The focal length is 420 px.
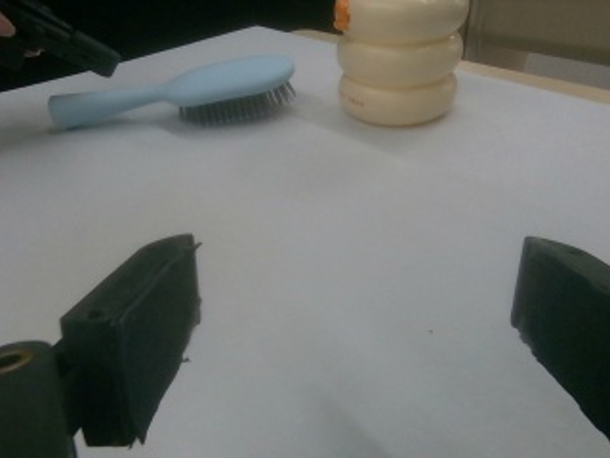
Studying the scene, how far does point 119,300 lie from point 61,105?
0.38 metres

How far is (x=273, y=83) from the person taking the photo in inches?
13.97

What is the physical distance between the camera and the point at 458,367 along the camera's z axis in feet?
0.55

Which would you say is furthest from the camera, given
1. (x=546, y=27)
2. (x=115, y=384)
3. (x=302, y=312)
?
(x=546, y=27)

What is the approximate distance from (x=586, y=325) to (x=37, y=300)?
24.1 centimetres

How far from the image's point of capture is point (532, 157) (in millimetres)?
297

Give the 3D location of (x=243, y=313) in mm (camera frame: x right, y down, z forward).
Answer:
(-29, 41, 199)

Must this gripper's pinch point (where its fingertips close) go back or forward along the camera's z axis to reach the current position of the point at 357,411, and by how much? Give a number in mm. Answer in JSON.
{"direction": "forward", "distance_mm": 44}

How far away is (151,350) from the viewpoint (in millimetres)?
72

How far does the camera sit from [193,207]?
0.28m

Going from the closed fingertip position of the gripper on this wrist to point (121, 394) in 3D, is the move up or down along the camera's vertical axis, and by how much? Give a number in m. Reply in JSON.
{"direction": "down", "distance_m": 0.019}

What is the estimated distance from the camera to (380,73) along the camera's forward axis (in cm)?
32.0

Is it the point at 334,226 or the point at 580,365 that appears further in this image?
the point at 334,226

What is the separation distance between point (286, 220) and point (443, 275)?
98mm

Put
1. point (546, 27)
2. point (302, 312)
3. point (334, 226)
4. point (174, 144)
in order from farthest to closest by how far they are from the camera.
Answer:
point (546, 27) > point (174, 144) > point (334, 226) > point (302, 312)

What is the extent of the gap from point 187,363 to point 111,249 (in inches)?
4.08

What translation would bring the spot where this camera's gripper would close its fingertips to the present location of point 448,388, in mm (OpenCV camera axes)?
(44, 56, 49)

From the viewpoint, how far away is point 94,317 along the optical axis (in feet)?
0.21

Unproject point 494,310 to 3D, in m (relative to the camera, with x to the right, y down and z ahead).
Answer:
(0.088, 0.038, 0.190)

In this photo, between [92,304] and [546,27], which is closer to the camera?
[92,304]

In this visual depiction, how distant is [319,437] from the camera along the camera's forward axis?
0.491 ft

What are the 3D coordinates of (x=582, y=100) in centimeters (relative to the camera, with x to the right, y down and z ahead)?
(25.5, -11.8, 37.0)

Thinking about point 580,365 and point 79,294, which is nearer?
point 580,365

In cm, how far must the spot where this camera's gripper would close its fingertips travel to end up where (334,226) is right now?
13.7

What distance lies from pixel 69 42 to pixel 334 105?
9.29 inches

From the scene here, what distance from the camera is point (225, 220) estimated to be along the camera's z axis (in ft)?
0.86

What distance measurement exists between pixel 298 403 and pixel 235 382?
1.10 inches
